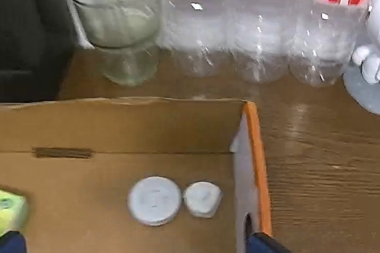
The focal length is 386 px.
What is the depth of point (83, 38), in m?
0.433
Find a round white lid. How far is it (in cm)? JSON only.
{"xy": [155, 200], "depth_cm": 30.0}
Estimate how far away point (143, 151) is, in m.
0.336
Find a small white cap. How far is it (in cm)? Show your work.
Pixel: (202, 199)
Edges: (184, 199), (220, 199)
Apparent span = 220 − 184 = 36 px
True span ≈ 2.9 cm
Distance = focal length × true span / apparent span = 386 × 2.9 / 36 = 31.1 cm
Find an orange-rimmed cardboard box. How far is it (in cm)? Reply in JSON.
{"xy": [254, 156], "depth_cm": 25.0}
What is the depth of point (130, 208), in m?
0.310
